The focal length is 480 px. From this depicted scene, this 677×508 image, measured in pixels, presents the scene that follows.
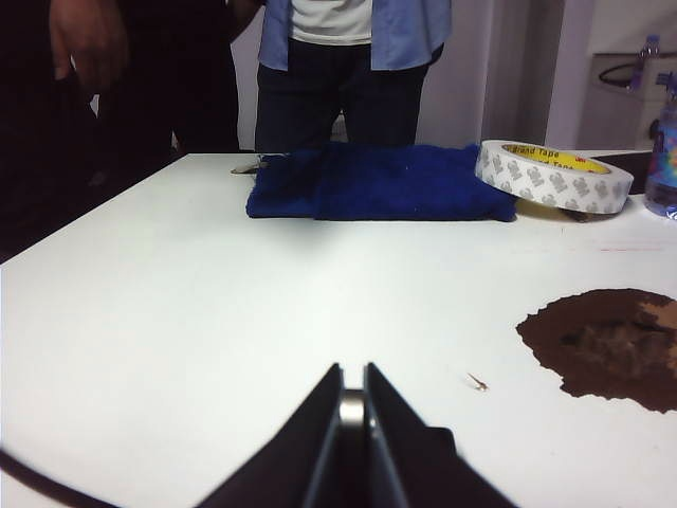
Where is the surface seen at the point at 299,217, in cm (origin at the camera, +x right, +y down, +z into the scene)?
(-3.4, -2.7, 36.4)

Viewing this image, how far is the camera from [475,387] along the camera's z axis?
0.191m

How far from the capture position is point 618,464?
0.525ft

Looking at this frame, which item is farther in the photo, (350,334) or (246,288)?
(246,288)

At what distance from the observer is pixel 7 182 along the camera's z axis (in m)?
0.599

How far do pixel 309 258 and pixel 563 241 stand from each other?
6.49 inches

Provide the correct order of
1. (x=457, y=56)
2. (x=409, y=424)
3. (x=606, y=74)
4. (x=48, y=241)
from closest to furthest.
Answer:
(x=409, y=424)
(x=48, y=241)
(x=606, y=74)
(x=457, y=56)

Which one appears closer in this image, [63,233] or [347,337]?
[347,337]

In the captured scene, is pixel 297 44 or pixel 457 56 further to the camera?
pixel 457 56

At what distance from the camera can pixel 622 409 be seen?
182 millimetres

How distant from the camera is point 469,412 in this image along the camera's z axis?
180 millimetres

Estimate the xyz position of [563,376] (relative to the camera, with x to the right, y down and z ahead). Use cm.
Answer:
(9.0, 5.1, 19.8)

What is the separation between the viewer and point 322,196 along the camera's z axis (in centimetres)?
36.2

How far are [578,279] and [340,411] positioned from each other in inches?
8.87

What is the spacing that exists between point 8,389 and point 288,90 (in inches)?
40.35

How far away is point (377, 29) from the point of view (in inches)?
39.63

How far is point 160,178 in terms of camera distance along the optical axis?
19.00 inches

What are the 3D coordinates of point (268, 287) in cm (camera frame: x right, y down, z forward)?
(-4.2, 1.9, 26.7)

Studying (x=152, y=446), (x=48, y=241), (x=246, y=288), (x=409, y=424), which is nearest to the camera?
(x=409, y=424)

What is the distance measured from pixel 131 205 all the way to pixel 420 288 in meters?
0.273

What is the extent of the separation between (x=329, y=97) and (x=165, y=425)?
106.7cm

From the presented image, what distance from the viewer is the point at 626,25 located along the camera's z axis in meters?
1.562

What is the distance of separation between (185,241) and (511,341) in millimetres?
222
